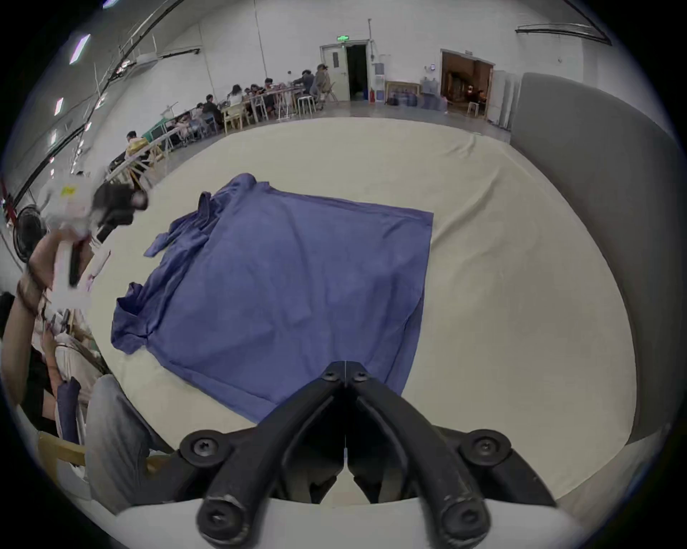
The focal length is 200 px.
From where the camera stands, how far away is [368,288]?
0.898 ft

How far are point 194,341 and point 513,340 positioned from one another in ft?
1.479

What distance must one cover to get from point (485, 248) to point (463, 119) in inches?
241.50

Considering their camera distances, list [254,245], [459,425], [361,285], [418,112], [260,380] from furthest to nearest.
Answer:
[418,112] > [254,245] > [361,285] > [260,380] > [459,425]

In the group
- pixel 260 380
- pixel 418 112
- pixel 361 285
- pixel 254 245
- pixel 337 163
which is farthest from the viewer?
pixel 418 112

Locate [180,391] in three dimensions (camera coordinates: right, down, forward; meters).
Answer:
(-0.231, 0.166, 0.194)

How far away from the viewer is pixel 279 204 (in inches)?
15.96

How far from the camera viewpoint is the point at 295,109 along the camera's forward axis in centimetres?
397.3

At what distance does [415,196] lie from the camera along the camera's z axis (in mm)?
410

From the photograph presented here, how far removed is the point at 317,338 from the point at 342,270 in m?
0.107

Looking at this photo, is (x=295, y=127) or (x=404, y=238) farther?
(x=295, y=127)

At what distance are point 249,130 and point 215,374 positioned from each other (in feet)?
5.038

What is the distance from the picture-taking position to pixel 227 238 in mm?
356

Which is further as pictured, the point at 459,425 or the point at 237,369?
the point at 237,369

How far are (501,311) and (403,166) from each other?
17.87 inches

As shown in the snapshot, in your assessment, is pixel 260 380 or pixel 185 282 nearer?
pixel 260 380

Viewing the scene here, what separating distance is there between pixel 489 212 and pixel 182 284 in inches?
25.61

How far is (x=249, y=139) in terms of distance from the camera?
3.004 feet

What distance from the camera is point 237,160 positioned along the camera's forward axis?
687 mm

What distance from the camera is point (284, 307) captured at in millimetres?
265

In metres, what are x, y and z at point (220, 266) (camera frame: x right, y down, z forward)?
(-0.215, -0.015, 0.315)

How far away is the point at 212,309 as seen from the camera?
26.8 cm

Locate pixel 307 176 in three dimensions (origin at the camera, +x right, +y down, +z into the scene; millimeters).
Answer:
(-95, -262, 498)
